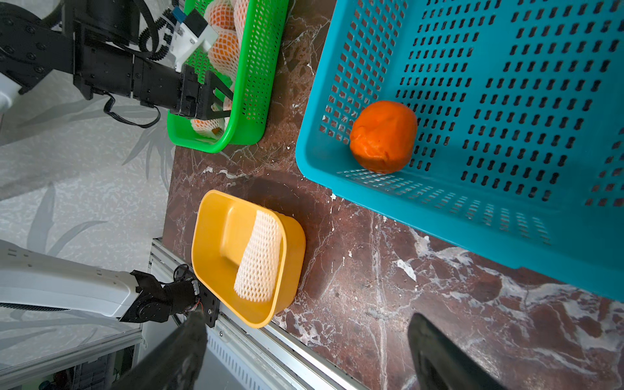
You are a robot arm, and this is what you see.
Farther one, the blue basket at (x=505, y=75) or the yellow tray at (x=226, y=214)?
The yellow tray.
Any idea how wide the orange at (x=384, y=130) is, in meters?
Approximately 0.07 m.
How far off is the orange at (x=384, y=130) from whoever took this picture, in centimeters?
Approximately 22 cm.
